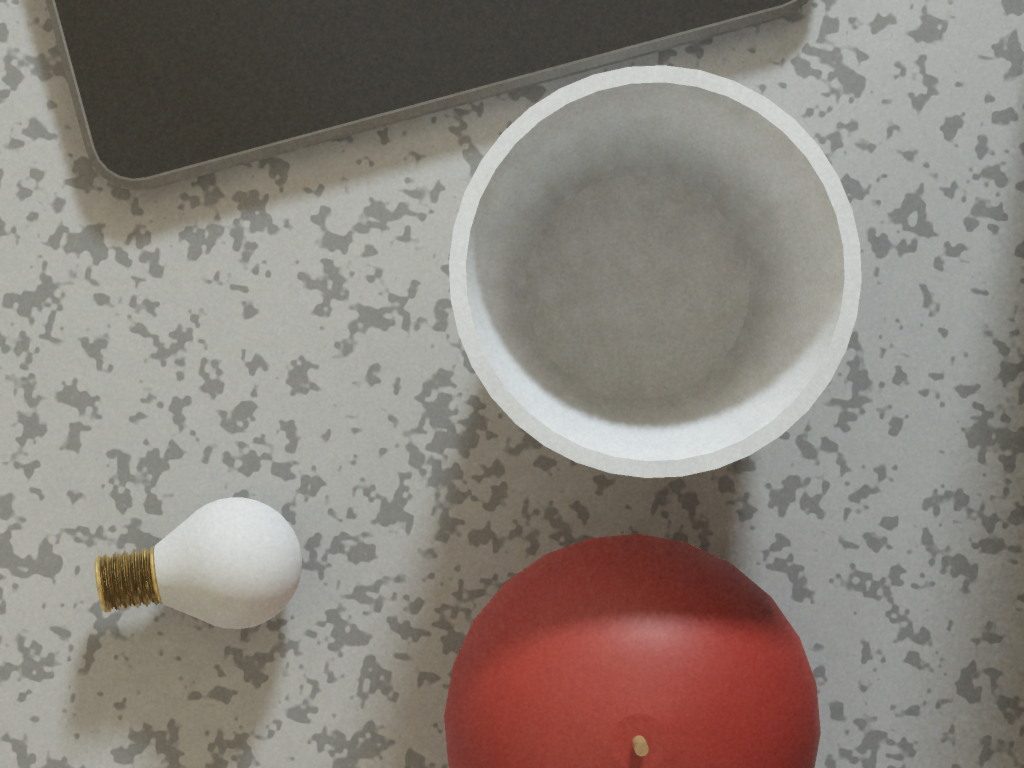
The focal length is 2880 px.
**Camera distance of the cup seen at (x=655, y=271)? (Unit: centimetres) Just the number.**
58.2

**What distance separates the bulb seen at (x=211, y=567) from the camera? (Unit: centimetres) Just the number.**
56.0

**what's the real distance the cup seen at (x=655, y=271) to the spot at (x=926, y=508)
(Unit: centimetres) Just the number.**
7.3

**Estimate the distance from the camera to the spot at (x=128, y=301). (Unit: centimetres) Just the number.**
58.6

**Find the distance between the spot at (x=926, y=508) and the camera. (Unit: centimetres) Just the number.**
58.6

